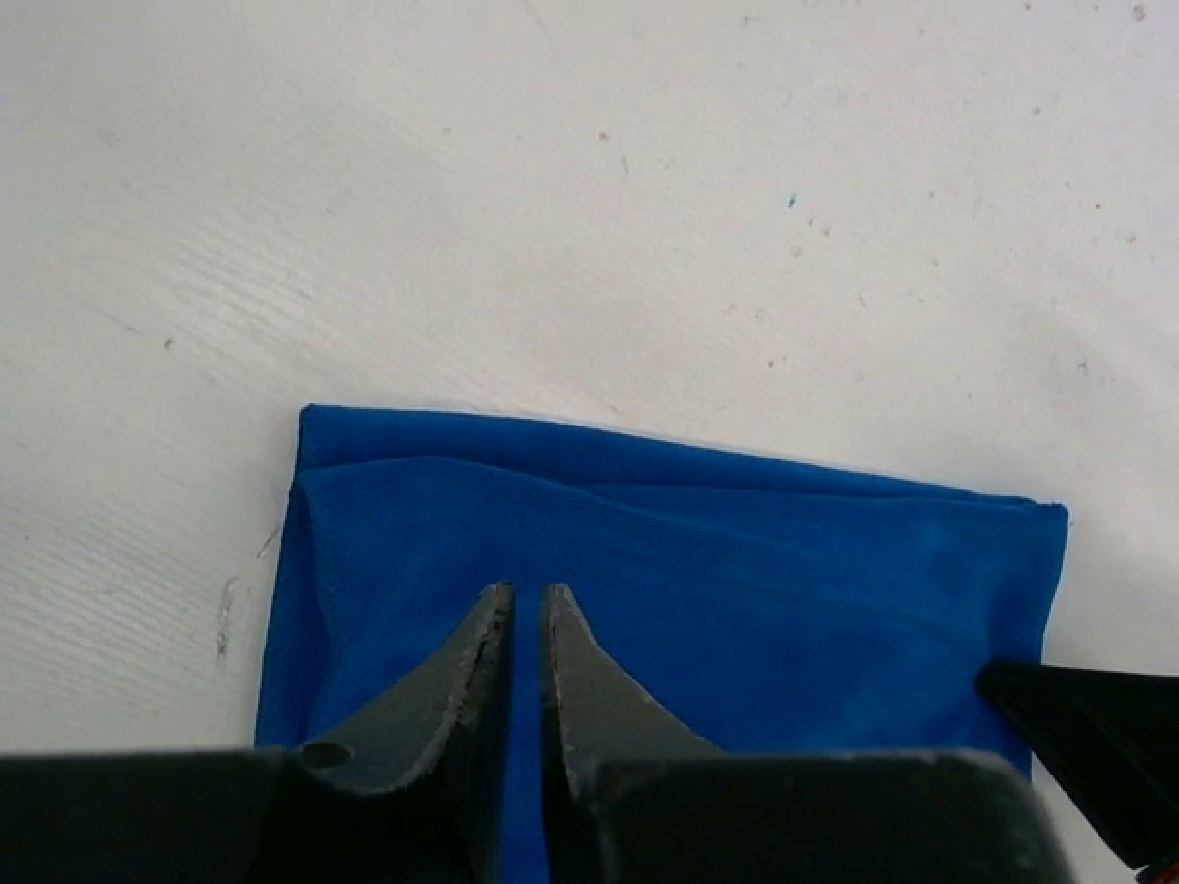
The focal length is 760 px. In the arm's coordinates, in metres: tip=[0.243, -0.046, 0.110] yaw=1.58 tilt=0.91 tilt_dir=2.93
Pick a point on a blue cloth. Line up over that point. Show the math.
Blue cloth: at (805, 609)
Going straight down, the gripper lands at: (457, 558)
Offset right in the image ≈ 0.127 m
Offset up in the image ≈ -0.020 m
Image right, in the arm's axes = (cos(yaw), sin(yaw)) = (cos(1.58), sin(1.58)) = (-0.009, 1.000)
Image up, in the arm's axes = (-sin(yaw), cos(yaw)) = (-1.000, -0.009)
Move = offset right × image right + offset up × image up = 0.127 × (-0.009, 1.000) + (-0.020) × (-1.000, -0.009) = (0.019, 0.127) m
Goal = tip + move = (0.243, -0.046) + (0.019, 0.127) = (0.262, 0.081) m
Distance to move = √(0.019² + 0.127²) = 0.128 m
Lined up before moving (within 0.02 m)? 0.128 ≥ 0.02, so no
